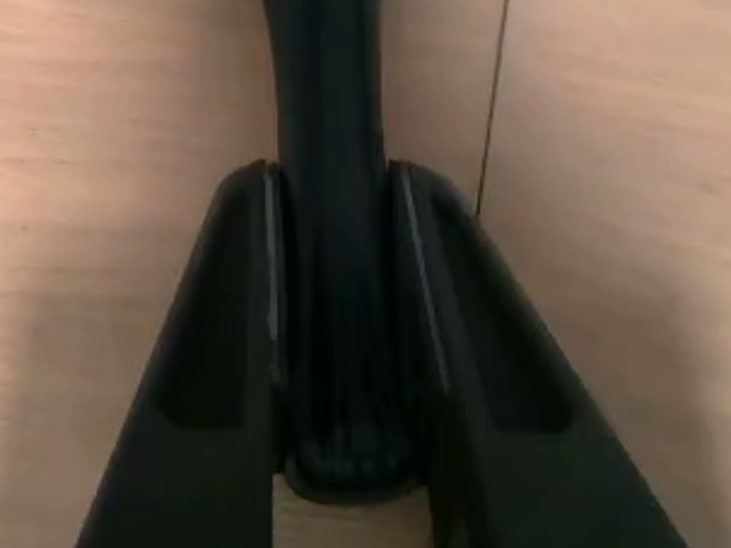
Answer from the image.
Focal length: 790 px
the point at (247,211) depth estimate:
110 mm.
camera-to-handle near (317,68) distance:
123 mm.
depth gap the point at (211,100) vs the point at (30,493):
21 mm.
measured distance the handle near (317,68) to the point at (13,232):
56 mm.
